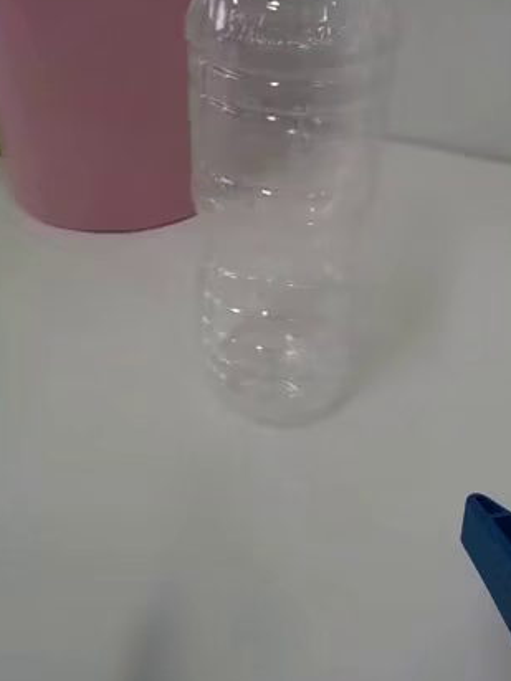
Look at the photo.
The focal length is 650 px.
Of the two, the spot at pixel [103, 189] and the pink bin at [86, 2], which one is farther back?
The farther one is the spot at pixel [103, 189].

